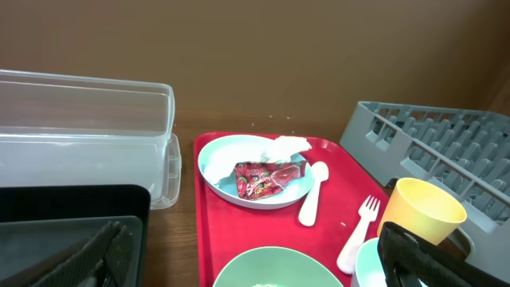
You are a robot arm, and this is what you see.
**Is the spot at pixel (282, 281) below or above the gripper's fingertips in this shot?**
below

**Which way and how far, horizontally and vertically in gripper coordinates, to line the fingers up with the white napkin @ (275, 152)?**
right 0.032 m, down 0.126 m

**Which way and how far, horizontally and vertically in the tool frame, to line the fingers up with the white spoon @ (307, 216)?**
right 0.069 m, down 0.165 m

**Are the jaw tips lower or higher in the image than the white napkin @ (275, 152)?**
lower

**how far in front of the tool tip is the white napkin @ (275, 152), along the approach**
0.303 m

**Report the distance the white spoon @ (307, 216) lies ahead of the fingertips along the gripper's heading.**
0.195 m

